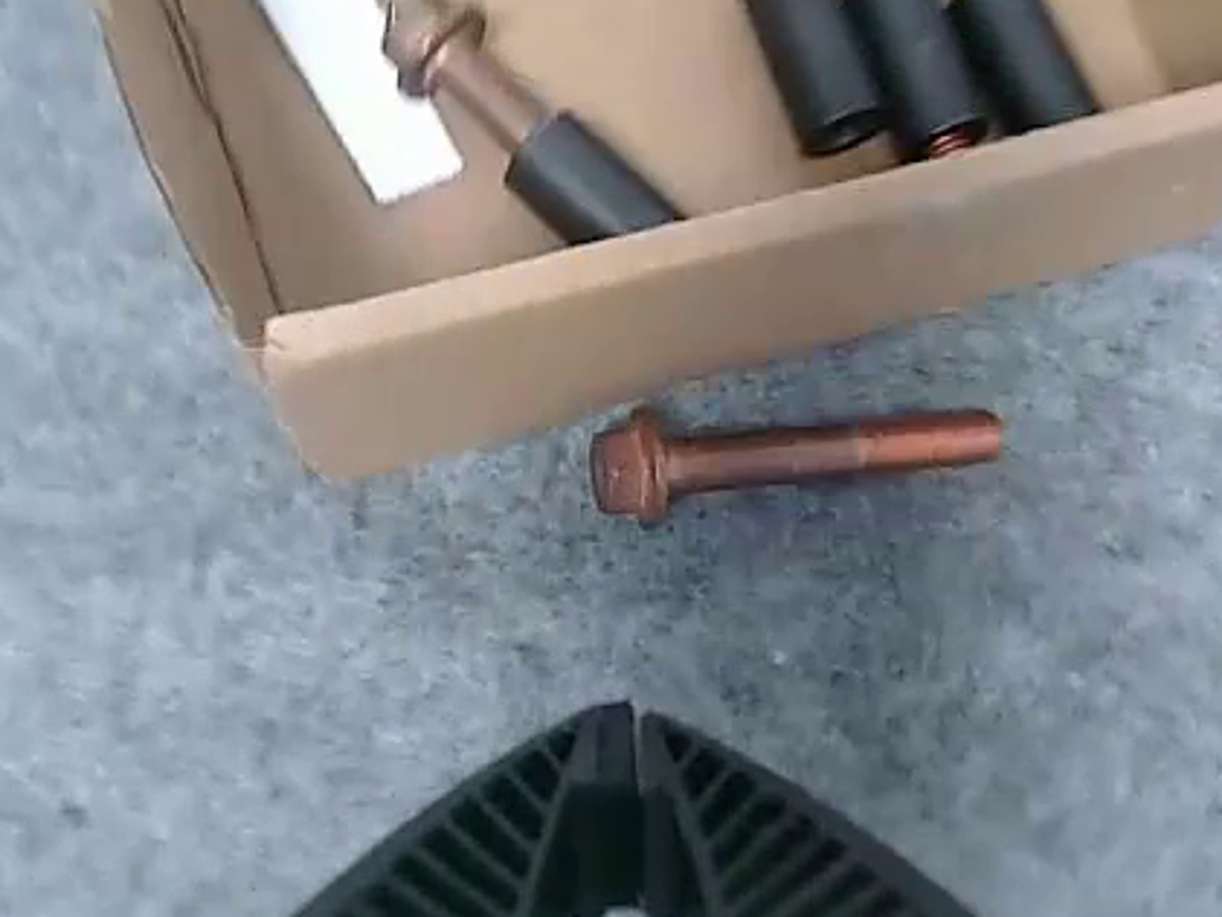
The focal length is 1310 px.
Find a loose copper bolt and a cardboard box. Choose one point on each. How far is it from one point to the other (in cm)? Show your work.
Loose copper bolt: pixel (793, 451), depth ≈ 22.9 cm
Cardboard box: pixel (808, 291), depth ≈ 20.2 cm
Gap across the image ≈ 2.3 cm
Depth gap = 22.9 - 20.2 = 2.7 cm
Total distance = √(gap across the image² + depth gap²) = √(2.3² + 2.7²) = 3.5 cm
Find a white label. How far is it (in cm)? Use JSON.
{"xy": [349, 27], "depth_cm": 23.7}
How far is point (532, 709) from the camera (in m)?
0.222
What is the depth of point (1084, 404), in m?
0.253
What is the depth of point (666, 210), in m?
0.227
